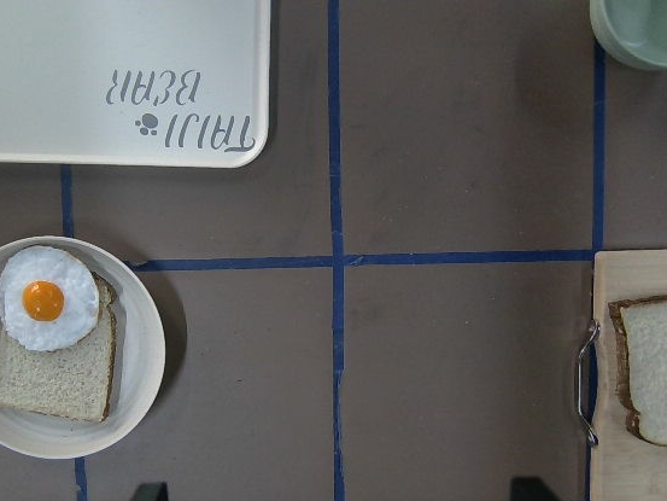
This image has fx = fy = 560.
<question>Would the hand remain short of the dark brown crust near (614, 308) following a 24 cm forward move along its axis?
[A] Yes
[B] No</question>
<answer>A</answer>
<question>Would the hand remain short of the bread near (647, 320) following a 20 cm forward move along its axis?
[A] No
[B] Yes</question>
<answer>B</answer>
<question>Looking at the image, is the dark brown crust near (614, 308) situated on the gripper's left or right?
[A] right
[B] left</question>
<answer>A</answer>
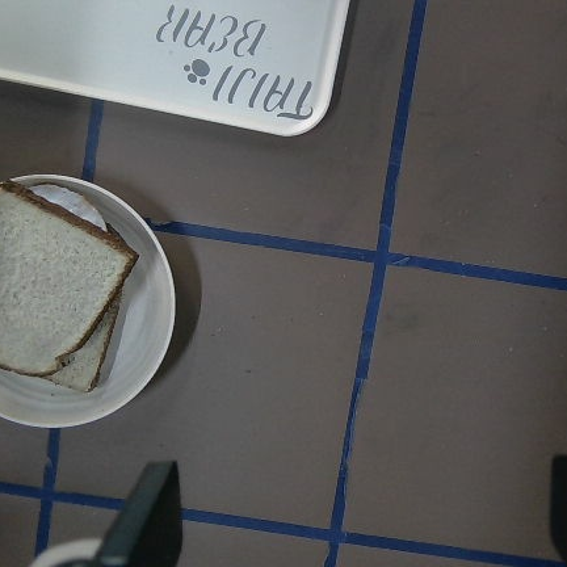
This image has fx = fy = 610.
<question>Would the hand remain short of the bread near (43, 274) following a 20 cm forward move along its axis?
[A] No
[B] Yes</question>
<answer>B</answer>
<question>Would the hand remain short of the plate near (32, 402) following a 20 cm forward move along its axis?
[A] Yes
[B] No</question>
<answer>A</answer>
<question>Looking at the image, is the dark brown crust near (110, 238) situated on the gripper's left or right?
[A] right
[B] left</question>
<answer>B</answer>
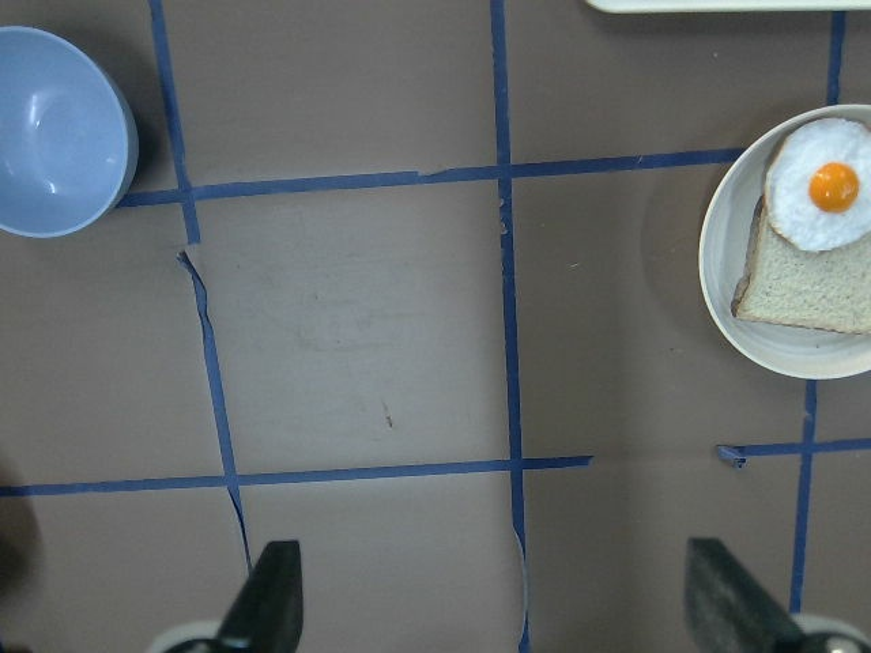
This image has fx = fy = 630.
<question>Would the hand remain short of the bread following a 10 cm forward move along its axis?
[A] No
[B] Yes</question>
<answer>B</answer>
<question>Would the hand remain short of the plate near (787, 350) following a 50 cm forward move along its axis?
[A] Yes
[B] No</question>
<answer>B</answer>
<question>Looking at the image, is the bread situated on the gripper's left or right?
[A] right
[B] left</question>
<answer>A</answer>
